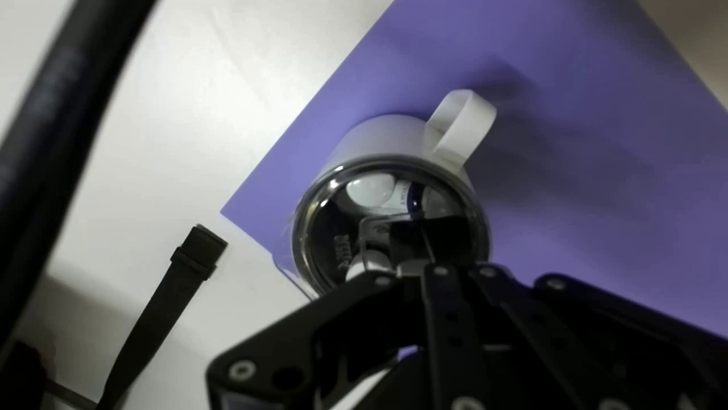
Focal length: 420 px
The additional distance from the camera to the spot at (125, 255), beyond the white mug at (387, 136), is 11.2 cm.
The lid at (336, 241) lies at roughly 18.6 cm from the camera.
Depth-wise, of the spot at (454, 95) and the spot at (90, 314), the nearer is the spot at (454, 95).
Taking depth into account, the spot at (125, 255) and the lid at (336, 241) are 20.8 cm apart.
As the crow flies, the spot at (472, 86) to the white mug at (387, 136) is 7.7 cm.
